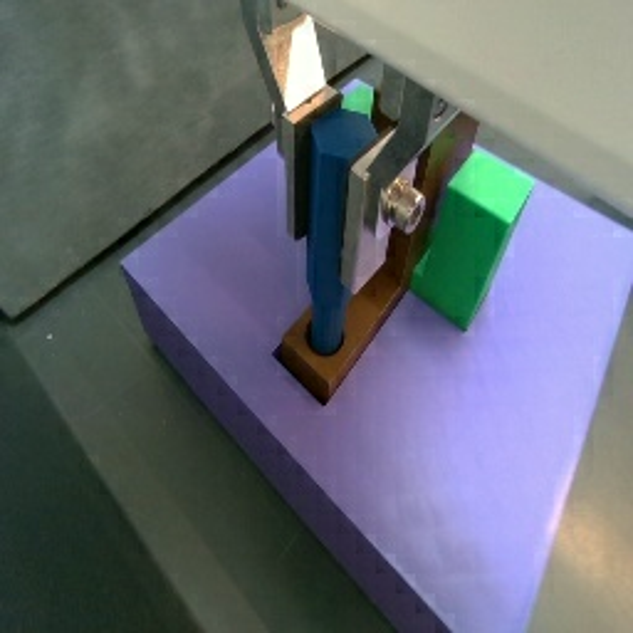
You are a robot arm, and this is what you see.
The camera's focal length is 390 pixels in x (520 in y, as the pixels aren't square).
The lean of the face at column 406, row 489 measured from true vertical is 89°.
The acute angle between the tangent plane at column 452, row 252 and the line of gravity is 1°.
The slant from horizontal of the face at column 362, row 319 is 1°.
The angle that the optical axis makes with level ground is 50°.
